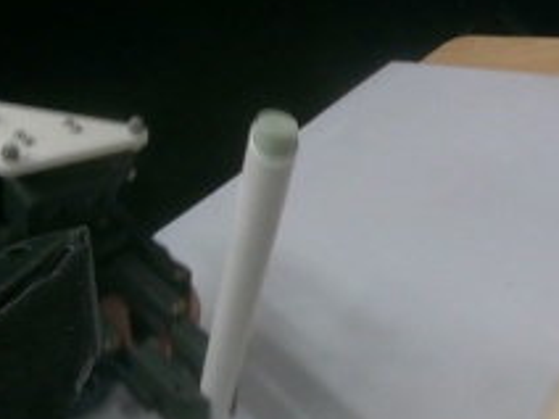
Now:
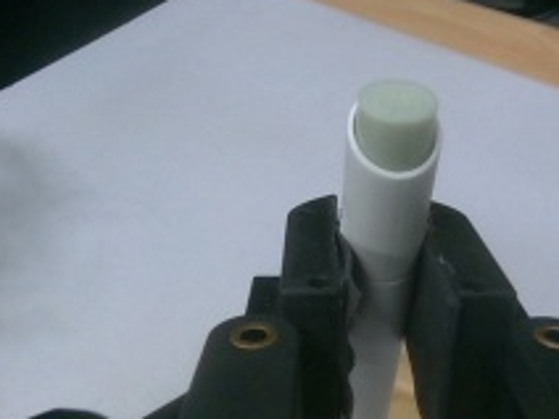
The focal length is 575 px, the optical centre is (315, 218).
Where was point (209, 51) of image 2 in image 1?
[395, 132]
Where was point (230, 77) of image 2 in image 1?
[423, 151]
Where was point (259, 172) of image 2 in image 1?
[481, 232]
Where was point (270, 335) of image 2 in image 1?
on the gripper
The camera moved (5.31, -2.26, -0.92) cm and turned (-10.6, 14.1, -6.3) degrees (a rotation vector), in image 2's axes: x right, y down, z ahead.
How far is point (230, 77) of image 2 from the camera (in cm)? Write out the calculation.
Same point in image 1: (423, 151)
Lens distortion: small
Without the rotation = (423, 151) rotated by (10.6, -14.1, 6.3) degrees = (294, 46)
Shift in x = 294 - 230 = 64 px
Pixels from centre = 294 - 315 = -21 px
Depth = (focal length · move right - pixels from centre · move ahead) / shift = (575 · 5.31 - (-21) · (-0.92)) / 64 = (3053.25 - 19.32) / 64 = 3033.93 / 64 = 47.4 cm
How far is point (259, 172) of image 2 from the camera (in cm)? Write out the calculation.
Same point in image 1: (481, 232)
Lens distortion: small
Without the rotation = (481, 232) rotated by (10.6, -14.1, 6.3) degrees = (339, 136)
Shift in x = 339 - 259 = 80 px
Pixels from centre = 339 - 315 = 24 px
Depth = (focal length · move right - pixels from centre · move ahead) / shift = (575 · 5.31 - 24 · (-0.92)) / 80 = (3053.25 - (-22.08)) / 80 = 3075.33 / 80 = 38.4 cm
